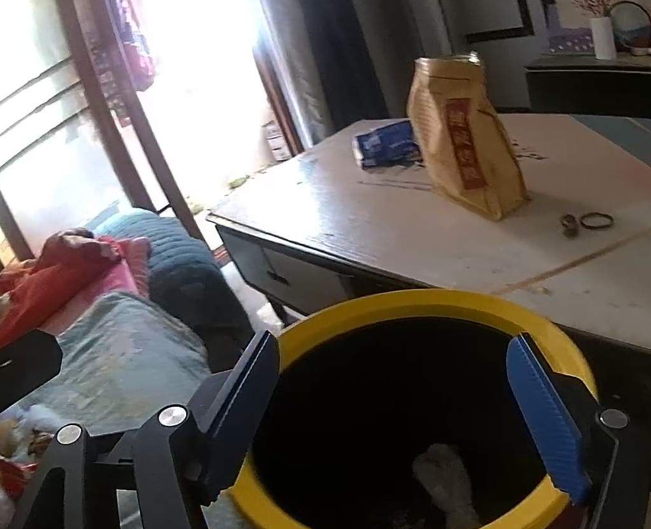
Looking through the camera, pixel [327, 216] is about 80 centimeters away.
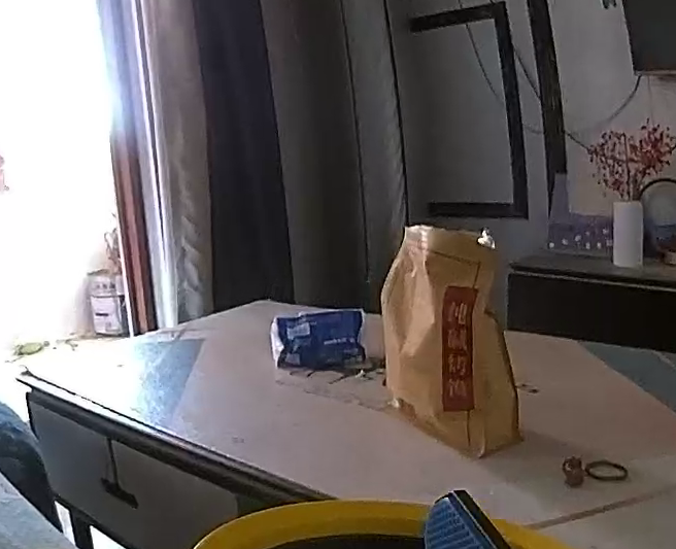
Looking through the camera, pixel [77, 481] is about 103 centimeters away.
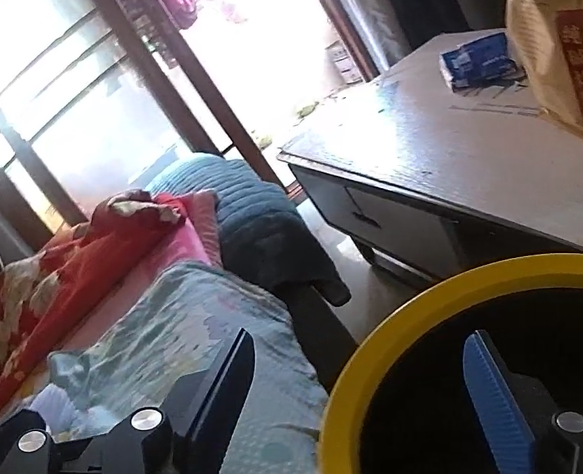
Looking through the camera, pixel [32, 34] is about 137 centimeters away.
